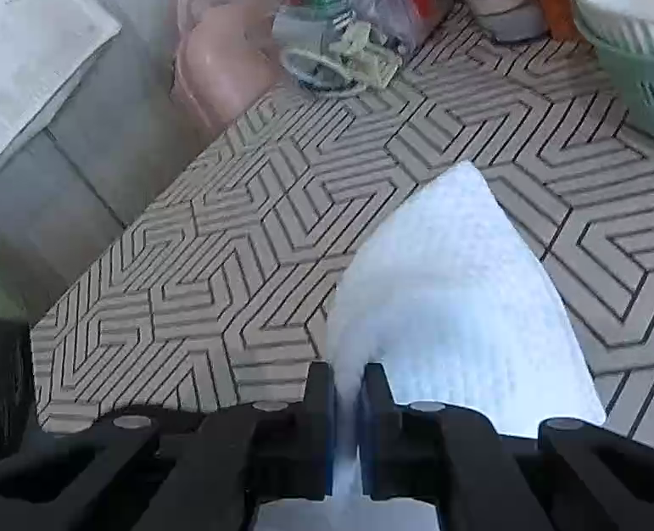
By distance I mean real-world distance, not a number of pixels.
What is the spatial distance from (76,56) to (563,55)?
600 mm

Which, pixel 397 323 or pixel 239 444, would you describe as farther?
pixel 397 323

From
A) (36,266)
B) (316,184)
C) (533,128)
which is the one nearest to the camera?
(533,128)

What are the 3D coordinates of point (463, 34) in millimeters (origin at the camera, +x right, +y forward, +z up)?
(119, 517, 200)

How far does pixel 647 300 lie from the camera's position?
25.8 centimetres

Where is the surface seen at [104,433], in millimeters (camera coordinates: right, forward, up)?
(-31, 83, -24)

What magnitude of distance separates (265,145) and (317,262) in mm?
189

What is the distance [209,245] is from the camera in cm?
47.8

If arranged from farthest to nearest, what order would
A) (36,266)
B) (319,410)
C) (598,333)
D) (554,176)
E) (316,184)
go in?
(36,266) > (316,184) > (554,176) > (598,333) > (319,410)

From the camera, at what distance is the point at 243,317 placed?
39.7cm

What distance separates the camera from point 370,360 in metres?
0.132

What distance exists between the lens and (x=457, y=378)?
0.133 metres

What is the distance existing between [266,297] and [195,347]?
0.057 metres

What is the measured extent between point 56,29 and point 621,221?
2.314 ft

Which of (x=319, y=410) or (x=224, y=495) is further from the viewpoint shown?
(x=319, y=410)

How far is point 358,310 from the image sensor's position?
14.1 cm

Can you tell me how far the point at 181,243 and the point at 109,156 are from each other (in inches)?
18.68

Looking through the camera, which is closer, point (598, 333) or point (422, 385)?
point (422, 385)

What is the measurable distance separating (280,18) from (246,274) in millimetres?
227

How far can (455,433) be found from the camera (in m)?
0.087

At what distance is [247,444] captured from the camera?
8.5cm

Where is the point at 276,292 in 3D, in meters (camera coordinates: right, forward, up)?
(-0.031, 0.399, -0.017)

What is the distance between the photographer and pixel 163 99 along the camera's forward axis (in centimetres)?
93.5
